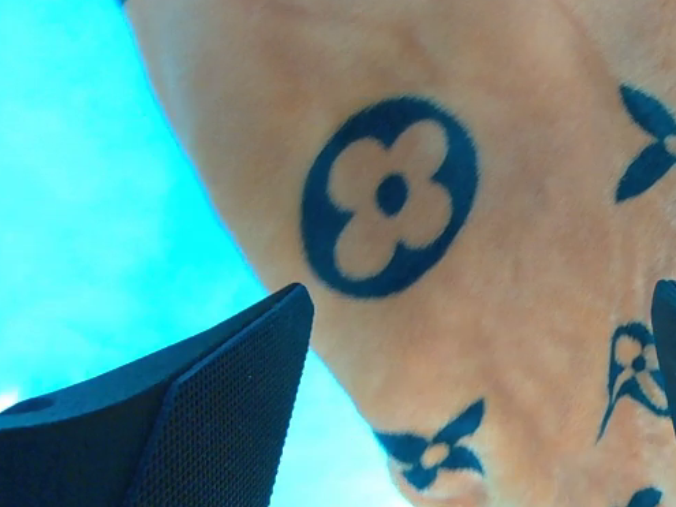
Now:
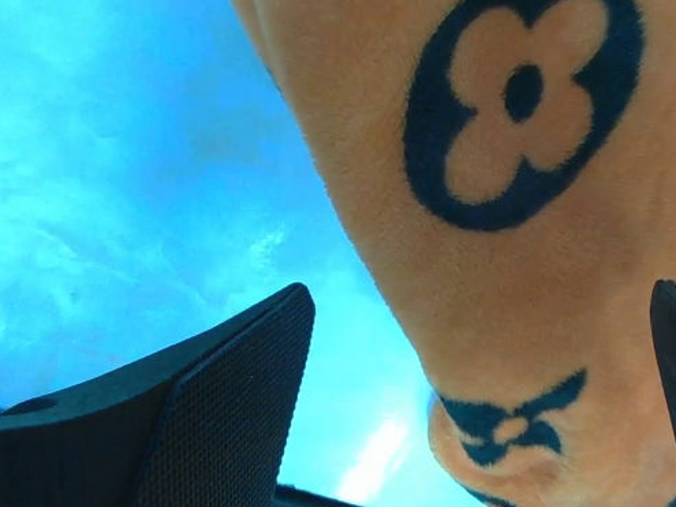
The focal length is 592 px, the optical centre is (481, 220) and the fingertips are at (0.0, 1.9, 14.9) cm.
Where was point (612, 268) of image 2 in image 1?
[491, 316]
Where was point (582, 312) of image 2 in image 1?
[471, 353]
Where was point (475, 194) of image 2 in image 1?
[363, 271]
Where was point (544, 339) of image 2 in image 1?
[443, 377]
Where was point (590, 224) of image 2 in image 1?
[466, 284]
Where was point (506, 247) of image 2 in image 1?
[395, 308]
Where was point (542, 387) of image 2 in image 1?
[449, 416]
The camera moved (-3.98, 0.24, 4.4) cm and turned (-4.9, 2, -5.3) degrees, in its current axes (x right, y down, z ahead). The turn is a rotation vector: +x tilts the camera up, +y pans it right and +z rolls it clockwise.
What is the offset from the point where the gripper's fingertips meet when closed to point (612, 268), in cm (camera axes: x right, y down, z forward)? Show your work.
Match in image 1: (491, 316)
Lens distortion: small
Corrected for the turn = (491, 316) rotated by (4.9, -2, 5.3) degrees = (464, 264)
Parallax in x = 464 - 612 = -148 px
Pixels from centre = 464 - 481 = -17 px
Depth = (focal length * move right - pixels from centre * move ahead) / parallax = (592 * (-3.98) - (-17) * 4.4) / (-148) = (-2356.16 - (-74.8)) / (-148) = -2281.36 / (-148) = 15.4 cm
Right of the camera = (x - centre x) * depth / focal length = (612 - 481) * 15.4 / 592 = 3.4 cm
Down from the camera = (y - centre y) * depth / focal length = (268 - 220) * 15.4 / 592 = 1.2 cm
Offset = (right, down, depth) - fingertips = (3.4, 1.2, 15.4) - (0.0, 1.9, 14.9) = (3.4, -0.7, 0.5) cm
Between the fingers? maybe
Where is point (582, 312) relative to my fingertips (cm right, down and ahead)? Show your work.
Match in image 1: (471, 353)
Lens distortion: small
Corrected for the turn = (471, 353) rotated by (4.9, -2, 5.3) degrees = (441, 299)
Parallax in x = 441 - 582 = -141 px
Pixels from centre = 441 - 481 = -40 px
Depth = (focal length * move right - pixels from centre * move ahead) / parallax = (592 * (-3.98) - (-40) * 4.4) / (-141) = (-2356.16 - (-176)) / (-141) = -2180.16 / (-141) = 15.5 cm
Right of the camera = (x - centre x) * depth / focal length = (582 - 481) * 15.5 / 592 = 2.6 cm
Down from the camera = (y - centre y) * depth / focal length = (312 - 220) * 15.5 / 592 = 2.4 cm
Offset = (right, down, depth) - fingertips = (2.6, 2.4, 15.5) - (0.0, 1.9, 14.9) = (2.6, 0.5, 0.6) cm
Between the fingers? maybe
